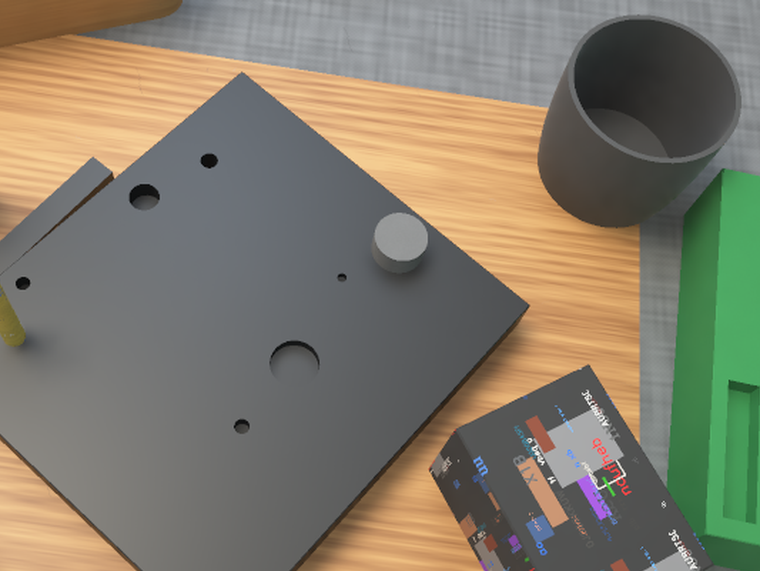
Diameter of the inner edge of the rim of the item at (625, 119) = 0.076 meters
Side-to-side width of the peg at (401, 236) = 0.024 meters
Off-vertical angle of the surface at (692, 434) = 0 degrees
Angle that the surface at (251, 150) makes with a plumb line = 90 degrees
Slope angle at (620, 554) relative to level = 0 degrees
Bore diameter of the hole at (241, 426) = 0.007 meters
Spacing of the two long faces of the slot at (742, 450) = 0.014 meters
